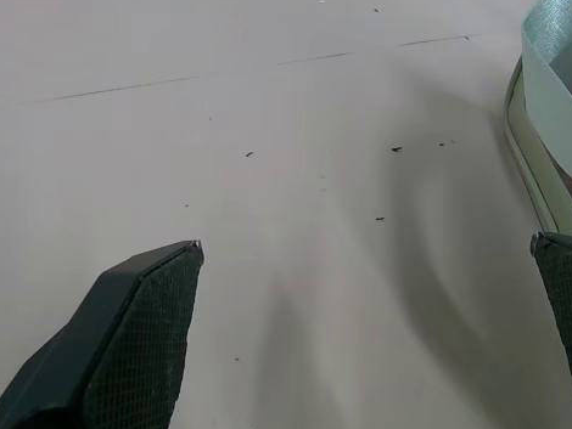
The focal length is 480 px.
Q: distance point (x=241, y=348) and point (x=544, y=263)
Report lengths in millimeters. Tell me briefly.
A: The actual distance between point (x=241, y=348) and point (x=544, y=263) is close to 98mm.
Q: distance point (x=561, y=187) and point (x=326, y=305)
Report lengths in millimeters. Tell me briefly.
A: The actual distance between point (x=561, y=187) and point (x=326, y=305) is close to 121mm.
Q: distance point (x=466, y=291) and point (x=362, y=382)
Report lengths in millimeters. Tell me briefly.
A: The actual distance between point (x=466, y=291) and point (x=362, y=382) is close to 62mm.
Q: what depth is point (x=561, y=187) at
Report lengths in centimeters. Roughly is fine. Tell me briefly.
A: The range from the camera to point (x=561, y=187) is 20cm.
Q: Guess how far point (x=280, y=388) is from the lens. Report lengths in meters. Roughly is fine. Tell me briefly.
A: The estimated depth of point (x=280, y=388) from the camera is 0.15m.
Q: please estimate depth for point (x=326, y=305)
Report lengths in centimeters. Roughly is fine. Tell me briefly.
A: In camera coordinates, point (x=326, y=305) has a depth of 17cm.
